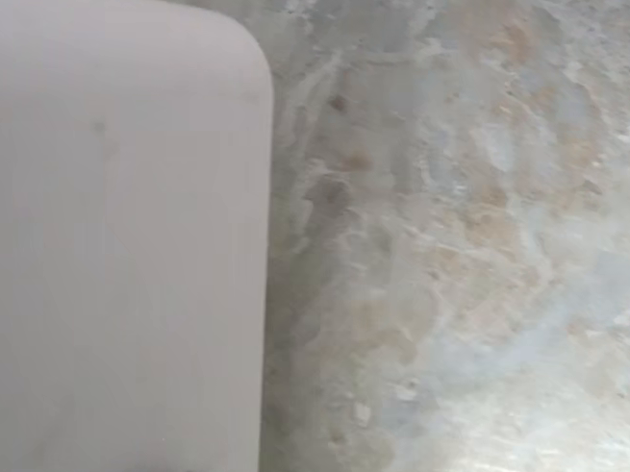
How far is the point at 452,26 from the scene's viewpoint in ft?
0.569

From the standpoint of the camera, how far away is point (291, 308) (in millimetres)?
212

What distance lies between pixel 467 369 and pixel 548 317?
0.029m

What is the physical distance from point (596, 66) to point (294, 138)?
3.60 inches

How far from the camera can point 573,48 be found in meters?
0.160

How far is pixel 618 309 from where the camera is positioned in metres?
0.168

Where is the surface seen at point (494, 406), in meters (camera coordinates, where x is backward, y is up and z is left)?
(-0.189, -0.046, -0.053)

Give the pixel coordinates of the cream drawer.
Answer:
(100, 226)

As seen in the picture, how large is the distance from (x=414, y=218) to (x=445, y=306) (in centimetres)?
2.6

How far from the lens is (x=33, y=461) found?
3.41 inches

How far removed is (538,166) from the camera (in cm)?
17.0

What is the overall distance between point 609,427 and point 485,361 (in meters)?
0.039

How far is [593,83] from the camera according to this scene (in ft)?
0.523

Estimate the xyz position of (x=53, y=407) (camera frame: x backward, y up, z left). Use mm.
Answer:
(-88, -18, 29)

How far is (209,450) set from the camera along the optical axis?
0.115m
